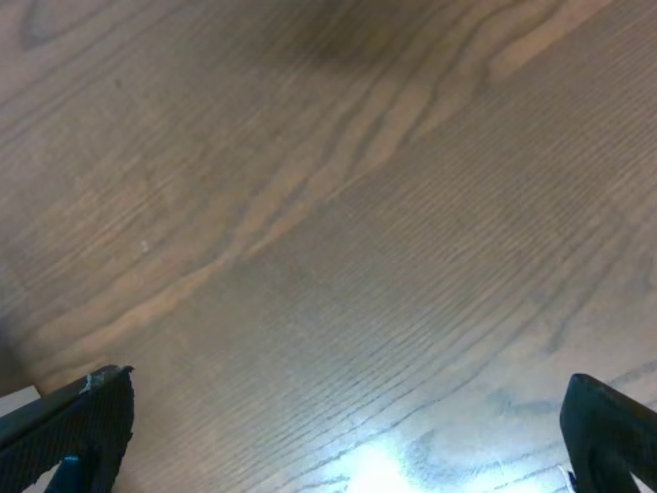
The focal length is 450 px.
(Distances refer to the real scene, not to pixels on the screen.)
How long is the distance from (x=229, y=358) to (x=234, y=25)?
258 millimetres

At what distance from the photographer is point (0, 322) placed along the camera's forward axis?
378 millimetres

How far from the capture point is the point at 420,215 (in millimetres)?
322

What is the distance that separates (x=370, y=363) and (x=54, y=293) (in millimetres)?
264

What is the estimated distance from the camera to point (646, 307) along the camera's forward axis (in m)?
0.298

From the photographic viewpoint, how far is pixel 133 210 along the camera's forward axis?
0.359 m

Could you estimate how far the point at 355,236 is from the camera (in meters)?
0.330

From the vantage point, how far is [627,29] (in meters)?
0.301

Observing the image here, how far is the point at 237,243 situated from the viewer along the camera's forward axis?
13.56 inches

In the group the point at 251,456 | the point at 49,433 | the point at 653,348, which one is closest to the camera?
the point at 49,433

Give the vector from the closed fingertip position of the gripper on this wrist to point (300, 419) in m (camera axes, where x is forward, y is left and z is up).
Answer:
(0.241, 0.024, -0.096)

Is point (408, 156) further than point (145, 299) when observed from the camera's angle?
No

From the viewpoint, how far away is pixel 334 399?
33.2 centimetres

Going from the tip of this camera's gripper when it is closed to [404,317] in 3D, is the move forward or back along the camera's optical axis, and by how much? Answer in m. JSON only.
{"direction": "forward", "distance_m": 0.229}

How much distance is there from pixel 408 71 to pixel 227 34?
0.144 metres

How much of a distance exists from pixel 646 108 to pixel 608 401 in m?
0.303

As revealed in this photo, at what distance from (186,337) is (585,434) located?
1.023 feet

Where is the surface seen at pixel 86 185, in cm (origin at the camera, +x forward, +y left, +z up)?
(36.6, 19.6, 5.0)

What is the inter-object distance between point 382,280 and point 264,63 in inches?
7.40

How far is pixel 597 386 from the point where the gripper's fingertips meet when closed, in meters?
0.051

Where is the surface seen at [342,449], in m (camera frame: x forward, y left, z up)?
(0.331, -0.011, -0.152)

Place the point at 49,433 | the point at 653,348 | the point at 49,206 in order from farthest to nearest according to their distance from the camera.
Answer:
the point at 49,206 > the point at 653,348 > the point at 49,433

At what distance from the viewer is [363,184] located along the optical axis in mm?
329

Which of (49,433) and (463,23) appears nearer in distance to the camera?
(49,433)

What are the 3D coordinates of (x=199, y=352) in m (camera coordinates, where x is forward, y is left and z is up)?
(0.350, 0.101, -0.083)

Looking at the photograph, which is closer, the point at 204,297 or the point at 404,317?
the point at 404,317

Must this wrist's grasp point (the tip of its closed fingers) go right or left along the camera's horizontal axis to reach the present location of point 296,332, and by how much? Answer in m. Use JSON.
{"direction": "left", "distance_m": 0.027}
